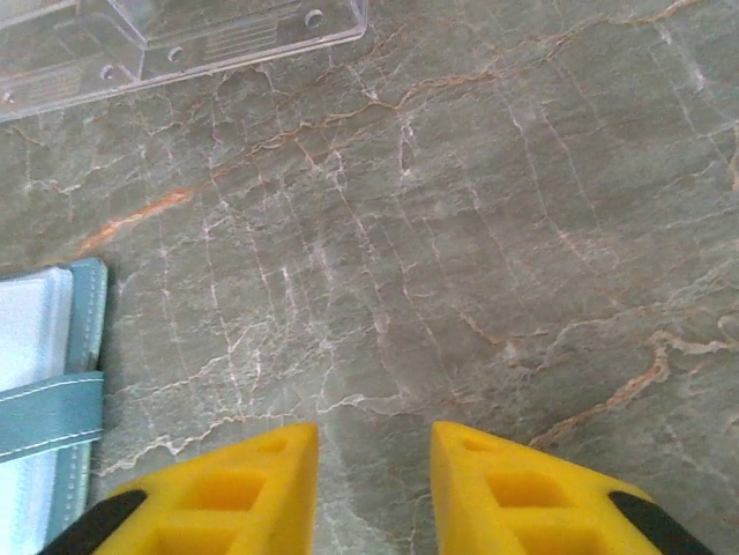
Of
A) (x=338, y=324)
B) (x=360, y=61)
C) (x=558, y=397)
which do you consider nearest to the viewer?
(x=558, y=397)

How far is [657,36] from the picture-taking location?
12.1 cm

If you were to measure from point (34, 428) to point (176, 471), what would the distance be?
10.0 cm

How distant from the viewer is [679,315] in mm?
104

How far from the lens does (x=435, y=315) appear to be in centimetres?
12.3

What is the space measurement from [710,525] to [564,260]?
6.3 cm

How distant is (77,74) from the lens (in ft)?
0.65

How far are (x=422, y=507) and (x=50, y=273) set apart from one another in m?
0.15

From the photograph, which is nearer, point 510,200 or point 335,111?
point 510,200

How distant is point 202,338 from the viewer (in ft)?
0.48

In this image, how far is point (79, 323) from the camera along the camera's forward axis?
0.513 feet

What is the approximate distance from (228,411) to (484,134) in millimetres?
112

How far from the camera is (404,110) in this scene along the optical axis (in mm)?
141

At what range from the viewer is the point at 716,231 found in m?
0.10

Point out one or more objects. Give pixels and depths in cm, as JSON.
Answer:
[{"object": "bare table", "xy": [520, 231], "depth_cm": 12.0}]

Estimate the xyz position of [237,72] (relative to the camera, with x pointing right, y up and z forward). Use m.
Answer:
(-0.052, 0.076, 0.170)

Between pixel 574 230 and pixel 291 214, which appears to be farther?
pixel 291 214

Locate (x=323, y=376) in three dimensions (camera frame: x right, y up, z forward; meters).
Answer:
(-0.014, -0.029, 0.129)
